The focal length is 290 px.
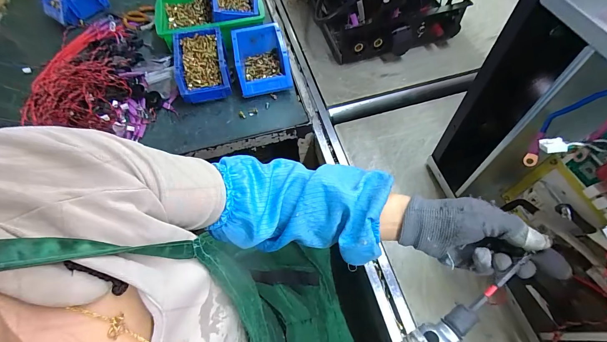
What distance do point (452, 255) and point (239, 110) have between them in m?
0.476

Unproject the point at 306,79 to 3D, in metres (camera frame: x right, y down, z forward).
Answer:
(0.006, -0.215, 0.675)

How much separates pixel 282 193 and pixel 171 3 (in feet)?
2.169

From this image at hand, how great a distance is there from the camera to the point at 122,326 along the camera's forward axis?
181 mm

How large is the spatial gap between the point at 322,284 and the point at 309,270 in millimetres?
40

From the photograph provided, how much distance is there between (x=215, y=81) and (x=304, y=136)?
0.219 m

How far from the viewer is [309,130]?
0.592 meters

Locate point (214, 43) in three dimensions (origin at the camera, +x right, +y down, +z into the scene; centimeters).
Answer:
(-19.6, -28.0, 62.9)

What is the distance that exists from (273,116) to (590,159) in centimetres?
48.4

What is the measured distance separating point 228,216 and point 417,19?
59.4cm

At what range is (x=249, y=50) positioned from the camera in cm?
67.4

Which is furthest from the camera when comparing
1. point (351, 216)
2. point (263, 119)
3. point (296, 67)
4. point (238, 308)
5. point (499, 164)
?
point (296, 67)

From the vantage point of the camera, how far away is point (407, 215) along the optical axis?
317 millimetres

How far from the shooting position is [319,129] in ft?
1.995

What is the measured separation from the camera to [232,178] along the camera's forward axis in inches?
12.49

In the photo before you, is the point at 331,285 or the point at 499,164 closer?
the point at 499,164

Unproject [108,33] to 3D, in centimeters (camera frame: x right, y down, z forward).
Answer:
(-50.1, -35.3, 73.4)

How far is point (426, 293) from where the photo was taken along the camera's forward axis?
429 millimetres

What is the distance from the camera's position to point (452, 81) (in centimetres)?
67.2

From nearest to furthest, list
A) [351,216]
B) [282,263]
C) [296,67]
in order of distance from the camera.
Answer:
[351,216], [282,263], [296,67]

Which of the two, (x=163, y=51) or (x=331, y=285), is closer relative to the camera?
(x=331, y=285)

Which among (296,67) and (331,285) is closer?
(331,285)

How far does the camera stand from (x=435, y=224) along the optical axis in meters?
0.303
